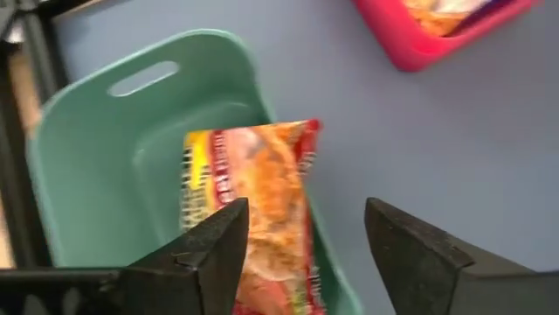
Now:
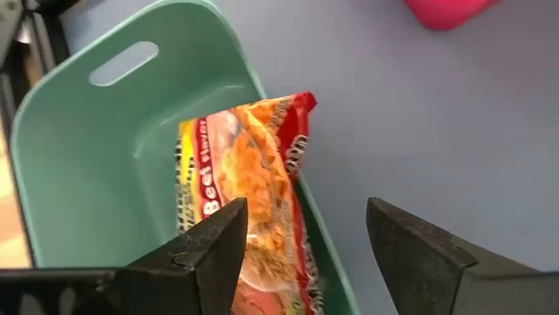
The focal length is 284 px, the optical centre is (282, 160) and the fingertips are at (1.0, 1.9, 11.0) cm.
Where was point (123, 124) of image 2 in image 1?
[128, 131]
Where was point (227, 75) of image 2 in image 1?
[233, 95]
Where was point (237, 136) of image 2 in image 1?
[258, 151]
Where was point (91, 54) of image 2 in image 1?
[116, 70]
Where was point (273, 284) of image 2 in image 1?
[281, 274]
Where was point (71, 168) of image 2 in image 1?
[80, 171]
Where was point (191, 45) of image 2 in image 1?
[208, 67]
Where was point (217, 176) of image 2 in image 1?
[235, 183]
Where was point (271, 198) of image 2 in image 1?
[285, 202]
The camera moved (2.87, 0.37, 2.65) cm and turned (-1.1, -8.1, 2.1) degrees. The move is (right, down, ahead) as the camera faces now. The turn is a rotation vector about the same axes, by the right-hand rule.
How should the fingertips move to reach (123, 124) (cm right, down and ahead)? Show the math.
Match in image 1: (128, 131)
Lens distortion: small
Without the rotation = (128, 131) rotated by (1.1, 8.1, -2.1) degrees = (175, 132)
Parallax in x = 175 − 123 = 52 px
Pixels from centre = 175 − 282 = -107 px
Depth = (focal length × move right − pixels from centre × move ahead) ÷ parallax = (284 × 2.87 − (-107) × 2.65) ÷ 52 = (815.08 − (-283.55)) ÷ 52 = 1098.63 ÷ 52 = 21.1 cm
Right of the camera = (x − centre x) × depth ÷ focal length = (123 − 282) × 21.1 ÷ 284 = -11.8 cm
Down from the camera = (y − centre y) × depth ÷ focal length = (124 − 160) × 21.1 ÷ 284 = -2.7 cm
Offset = (right, down, depth) − fingertips = (-11.8, -2.7, 21.1) − (1.0, 1.9, 11.0) = (-12.8, -4.6, 10.1) cm
Would the fingertips close on that exact spot? no
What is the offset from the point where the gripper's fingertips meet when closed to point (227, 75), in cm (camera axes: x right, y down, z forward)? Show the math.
Match in image 1: (233, 95)
Lens distortion: small
Without the rotation = (233, 95) rotated by (1.1, 8.1, -2.1) degrees = (271, 91)
Parallax in x = 271 − 227 = 44 px
Pixels from centre = 271 − 282 = -11 px
Depth = (focal length × move right − pixels from centre × move ahead) ÷ parallax = (284 × 2.87 − (-11) × 2.65) ÷ 44 = (815.08 − (-29.15)) ÷ 44 = 844.23 ÷ 44 = 19.2 cm
Right of the camera = (x − centre x) × depth ÷ focal length = (227 − 282) × 19.2 ÷ 284 = -3.7 cm
Down from the camera = (y − centre y) × depth ÷ focal length = (75 − 160) × 19.2 ÷ 284 = -5.7 cm
Offset = (right, down, depth) − fingertips = (-3.7, -5.7, 19.2) − (1.0, 1.9, 11.0) = (-4.7, -7.6, 8.2) cm
Would the fingertips close on that exact spot? no
